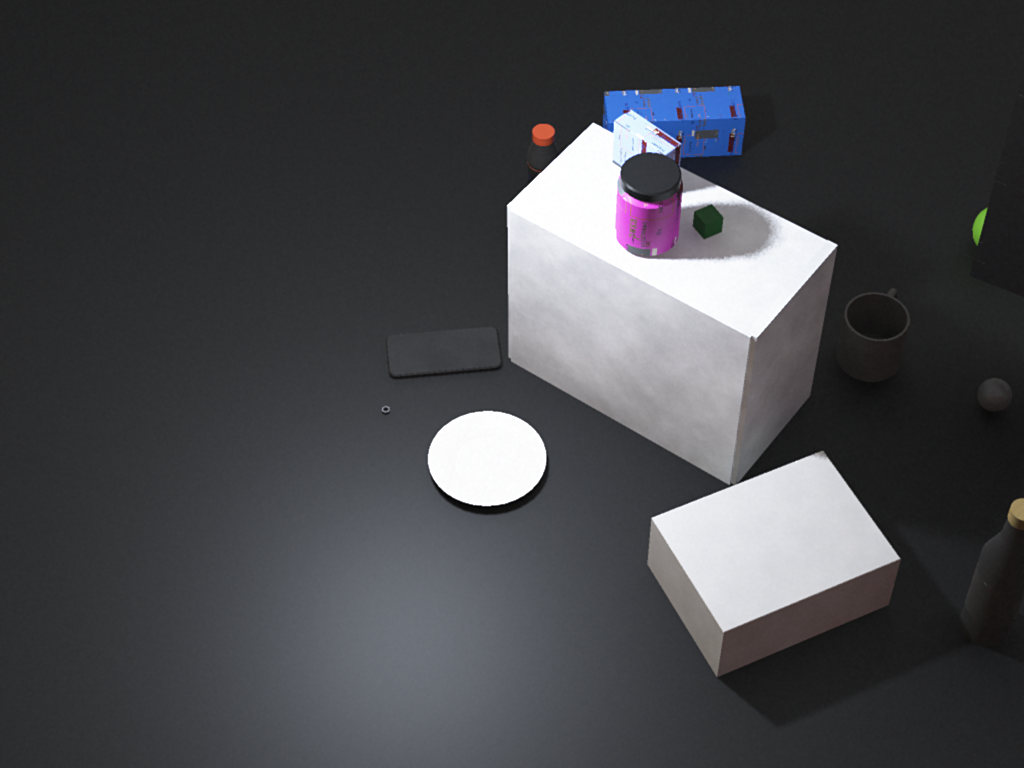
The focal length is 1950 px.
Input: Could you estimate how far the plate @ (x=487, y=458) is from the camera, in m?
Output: 2.44 meters
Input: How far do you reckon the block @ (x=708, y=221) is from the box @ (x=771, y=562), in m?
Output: 0.40 meters
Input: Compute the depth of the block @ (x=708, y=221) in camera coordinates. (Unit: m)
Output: 2.28 meters
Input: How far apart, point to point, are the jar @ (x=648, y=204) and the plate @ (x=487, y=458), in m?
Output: 0.42 meters
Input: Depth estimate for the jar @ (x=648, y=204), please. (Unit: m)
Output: 2.21 meters
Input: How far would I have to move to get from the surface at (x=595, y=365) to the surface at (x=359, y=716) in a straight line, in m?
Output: 0.53 meters
